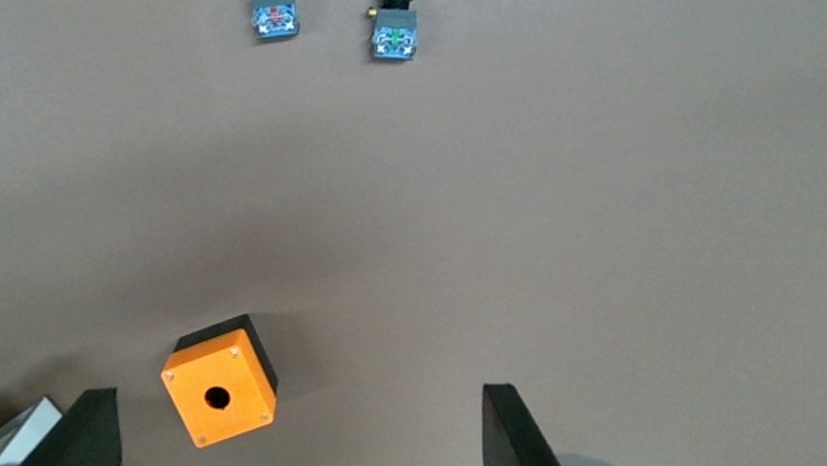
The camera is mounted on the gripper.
**Planning a pinch grasp: is the orange box @ column 218, row 377 narrower than the 0.05 m finger gap? Answer in JSON.**
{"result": false}

**How far from the camera would you say the orange box @ column 218, row 377 is? Answer in m. Answer in JSON.**
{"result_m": 0.515}

